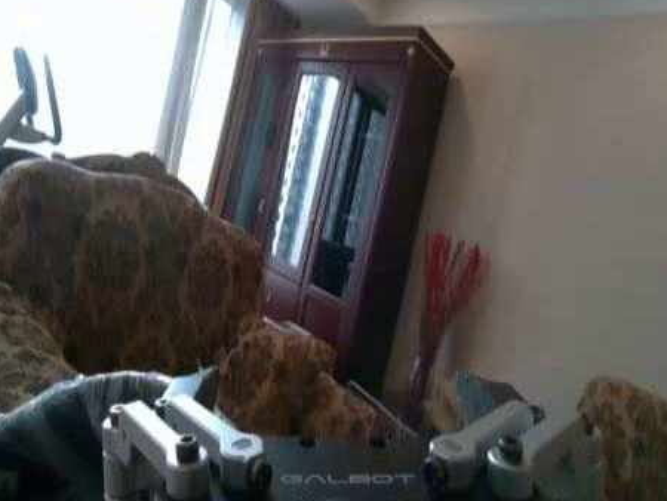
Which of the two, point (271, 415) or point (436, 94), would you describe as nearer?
point (271, 415)

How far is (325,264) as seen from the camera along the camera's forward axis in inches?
124.20

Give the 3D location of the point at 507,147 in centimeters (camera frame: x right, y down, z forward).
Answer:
(102.0, -45.8, 287.8)

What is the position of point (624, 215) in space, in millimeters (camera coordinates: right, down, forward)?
(1426, -131, 2435)

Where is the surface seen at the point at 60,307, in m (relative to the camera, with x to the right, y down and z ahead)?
(-0.814, 0.127, 1.394)

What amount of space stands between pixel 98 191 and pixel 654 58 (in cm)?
260.8

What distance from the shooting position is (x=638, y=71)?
2494 mm

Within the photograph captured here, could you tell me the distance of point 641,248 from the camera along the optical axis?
2.372m

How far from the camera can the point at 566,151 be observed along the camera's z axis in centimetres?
265.7

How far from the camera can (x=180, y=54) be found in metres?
3.720

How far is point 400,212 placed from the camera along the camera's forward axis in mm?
3040

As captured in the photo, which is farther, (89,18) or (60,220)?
(89,18)

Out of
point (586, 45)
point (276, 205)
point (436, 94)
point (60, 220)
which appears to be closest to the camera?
point (60, 220)

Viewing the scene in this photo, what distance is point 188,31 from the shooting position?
12.271 feet

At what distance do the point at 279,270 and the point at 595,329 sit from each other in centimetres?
193.1

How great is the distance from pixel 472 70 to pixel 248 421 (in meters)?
2.353

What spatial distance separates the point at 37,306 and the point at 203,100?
2816mm

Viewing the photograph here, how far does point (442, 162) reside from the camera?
3150 mm

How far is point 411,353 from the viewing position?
3107 millimetres

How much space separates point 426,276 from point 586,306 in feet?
2.691

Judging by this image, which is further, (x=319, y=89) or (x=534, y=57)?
(x=319, y=89)

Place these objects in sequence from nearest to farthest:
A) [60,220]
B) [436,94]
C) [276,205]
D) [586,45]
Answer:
[60,220] < [586,45] < [436,94] < [276,205]

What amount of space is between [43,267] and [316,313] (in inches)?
75.39
